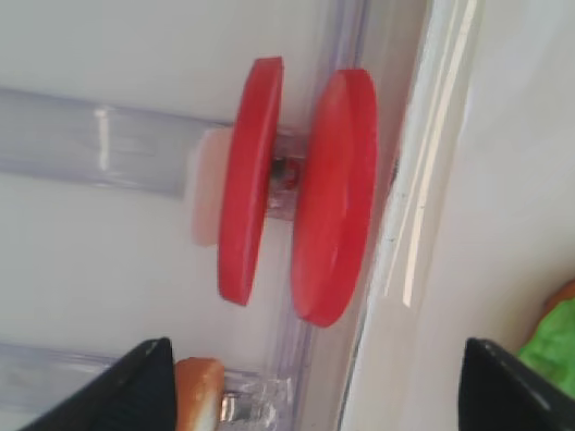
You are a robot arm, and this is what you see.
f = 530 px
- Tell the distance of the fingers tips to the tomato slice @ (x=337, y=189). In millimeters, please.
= 49
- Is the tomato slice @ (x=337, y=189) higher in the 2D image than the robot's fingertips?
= yes
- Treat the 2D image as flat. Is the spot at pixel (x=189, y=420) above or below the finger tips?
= below
